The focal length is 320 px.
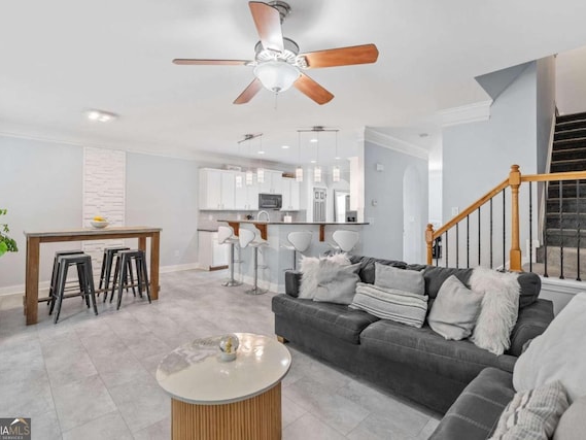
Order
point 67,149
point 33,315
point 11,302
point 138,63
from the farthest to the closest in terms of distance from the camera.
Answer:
point 67,149, point 11,302, point 33,315, point 138,63

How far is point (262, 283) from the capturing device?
5.17 meters

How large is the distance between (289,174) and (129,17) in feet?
21.1

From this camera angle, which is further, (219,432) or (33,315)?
(33,315)

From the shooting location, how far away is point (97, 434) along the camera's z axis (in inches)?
69.3

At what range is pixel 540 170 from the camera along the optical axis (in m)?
3.74

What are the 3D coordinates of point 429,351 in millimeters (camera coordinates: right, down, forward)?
(819, 788, 1901)

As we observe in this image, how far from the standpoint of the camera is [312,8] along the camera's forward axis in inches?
79.4

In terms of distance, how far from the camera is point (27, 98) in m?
3.69

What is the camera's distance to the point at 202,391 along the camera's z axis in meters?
1.43

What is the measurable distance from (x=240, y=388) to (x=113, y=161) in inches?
215

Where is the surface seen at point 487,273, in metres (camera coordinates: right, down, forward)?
(1.34, 0.37, 2.18)

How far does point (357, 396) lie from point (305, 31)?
2.55 metres

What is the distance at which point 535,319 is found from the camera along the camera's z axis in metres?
1.85

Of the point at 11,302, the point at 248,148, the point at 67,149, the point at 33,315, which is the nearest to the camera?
the point at 33,315

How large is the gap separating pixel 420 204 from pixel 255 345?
596 centimetres

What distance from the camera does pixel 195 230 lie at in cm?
683

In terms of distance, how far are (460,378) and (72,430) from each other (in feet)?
7.21

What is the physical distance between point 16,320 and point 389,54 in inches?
185

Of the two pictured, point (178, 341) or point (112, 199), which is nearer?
point (178, 341)

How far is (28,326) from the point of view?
341 cm

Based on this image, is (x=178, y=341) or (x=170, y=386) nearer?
(x=170, y=386)

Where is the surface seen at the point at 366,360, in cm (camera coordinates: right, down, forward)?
(51, 97, 221)
